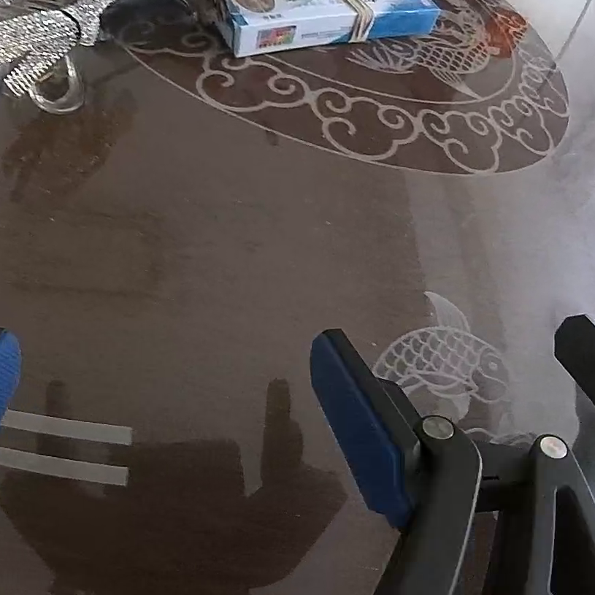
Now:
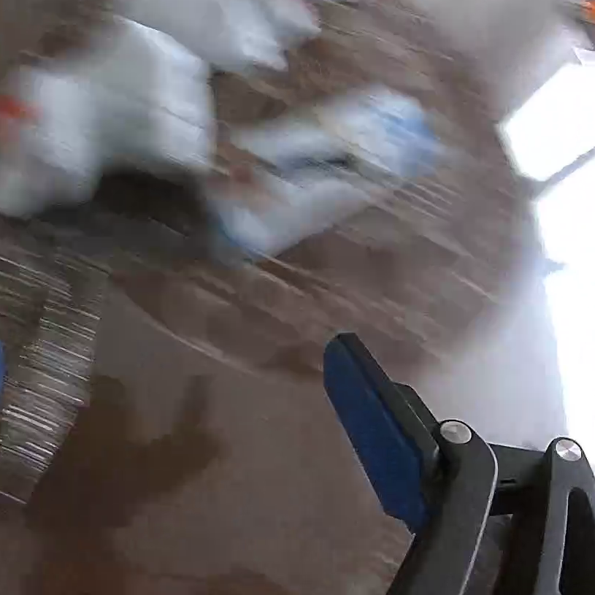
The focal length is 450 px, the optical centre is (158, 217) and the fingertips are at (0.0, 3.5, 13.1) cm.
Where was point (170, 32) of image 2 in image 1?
out of view
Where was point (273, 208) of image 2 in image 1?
[267, 9]
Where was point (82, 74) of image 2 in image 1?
out of view
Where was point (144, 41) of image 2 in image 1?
out of view
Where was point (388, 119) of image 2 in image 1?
out of view
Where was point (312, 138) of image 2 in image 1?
out of view
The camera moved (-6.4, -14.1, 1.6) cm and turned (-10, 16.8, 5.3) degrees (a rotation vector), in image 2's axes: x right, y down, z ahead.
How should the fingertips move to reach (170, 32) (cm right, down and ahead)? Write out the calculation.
In image 1: out of view, so can't triangulate
Estimated depth ≈ 19.4 cm
Right of the camera ≈ 0.5 cm
Down from the camera ≈ -8.5 cm
Offset = (right, down, depth) - fingertips = (0.5, -8.5, 19.4) - (0.0, 3.5, 13.1) = (0.5, -12.0, 6.3) cm
Would the fingertips close on that exact spot? no
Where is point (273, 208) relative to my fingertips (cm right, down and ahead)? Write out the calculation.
In image 1: (267, 9)
Lens distortion: large, but it has little effect on this depth
Corrected for the turn = (267, 9) rotated by (10, -16.8, -5.3) degrees = (112, -94)
Disparity in y = -94 - 208 = -302 px
Pixels from centre = -94 - 217 = -311 px
Depth = (focal length · move down - pixels from centre · move ahead) / disparity = (450 · (-14.1) - (-311) · 1.6) / (-302) = (-6345 - (-497.6)) / (-302) = -5847.4 / (-302) = 19.4 cm
Right of the camera = (x - centre x) · depth / focal length = (273 - 158) · 19.4 / 450 = 5.0 cm
Down from the camera = (y - centre y) · depth / focal length = (208 - 217) · 19.4 / 450 = -0.4 cm
Offset = (right, down, depth) - fingertips = (5.0, -0.4, 19.4) - (0.0, 3.5, 13.1) = (5.0, -3.9, 6.3) cm
Would the fingertips close on that exact spot? no
